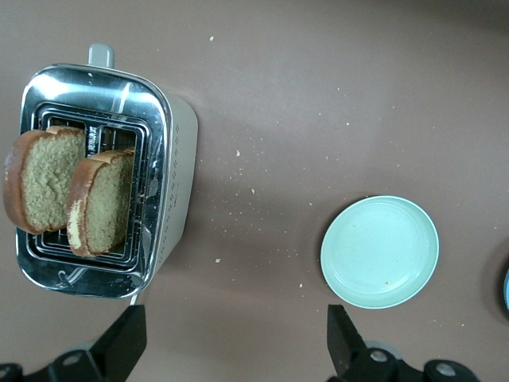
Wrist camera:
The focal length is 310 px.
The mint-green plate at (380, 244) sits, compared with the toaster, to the right in the photo.
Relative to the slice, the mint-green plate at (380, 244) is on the right in the image.
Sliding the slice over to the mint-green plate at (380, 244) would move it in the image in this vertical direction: down.
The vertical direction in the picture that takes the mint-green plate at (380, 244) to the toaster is up.
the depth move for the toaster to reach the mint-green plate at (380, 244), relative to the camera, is farther
